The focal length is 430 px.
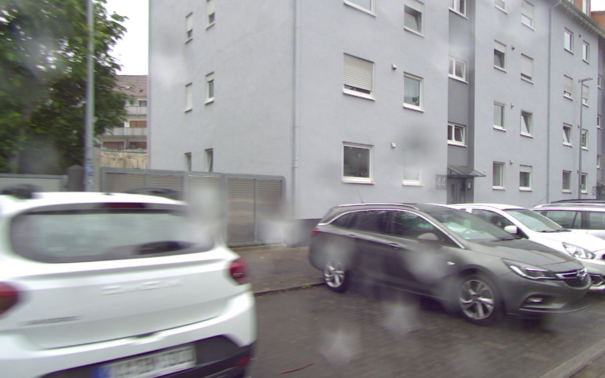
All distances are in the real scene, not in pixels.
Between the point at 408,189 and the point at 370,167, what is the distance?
2.11m

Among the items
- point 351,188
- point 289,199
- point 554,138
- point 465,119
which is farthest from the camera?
point 554,138

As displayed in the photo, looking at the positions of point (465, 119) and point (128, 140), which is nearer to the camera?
point (465, 119)

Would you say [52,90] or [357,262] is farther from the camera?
[52,90]

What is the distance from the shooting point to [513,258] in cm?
501

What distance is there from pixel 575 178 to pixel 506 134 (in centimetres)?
900

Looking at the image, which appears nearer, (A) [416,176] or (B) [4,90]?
(B) [4,90]

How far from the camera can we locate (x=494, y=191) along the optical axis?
63.5ft

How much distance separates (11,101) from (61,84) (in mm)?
970

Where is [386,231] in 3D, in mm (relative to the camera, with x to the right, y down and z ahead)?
(1293, 635, 6479)

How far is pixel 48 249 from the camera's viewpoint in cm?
238

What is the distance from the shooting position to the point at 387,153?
14819mm

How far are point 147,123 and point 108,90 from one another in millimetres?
12249

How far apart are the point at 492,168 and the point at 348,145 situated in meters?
8.83

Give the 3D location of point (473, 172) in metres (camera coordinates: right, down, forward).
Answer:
(7.15, -0.64, 17.47)

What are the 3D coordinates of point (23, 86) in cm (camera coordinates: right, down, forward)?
(-556, -197, 890)

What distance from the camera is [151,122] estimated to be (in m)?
21.4

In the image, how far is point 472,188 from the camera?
18485 mm

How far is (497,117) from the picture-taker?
21.3 meters

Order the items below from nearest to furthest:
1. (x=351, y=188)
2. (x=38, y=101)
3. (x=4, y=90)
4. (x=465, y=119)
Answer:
(x=4, y=90) < (x=38, y=101) < (x=351, y=188) < (x=465, y=119)

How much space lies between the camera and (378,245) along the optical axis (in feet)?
21.5

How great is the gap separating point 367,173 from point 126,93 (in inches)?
313

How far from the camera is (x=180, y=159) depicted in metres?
18.3
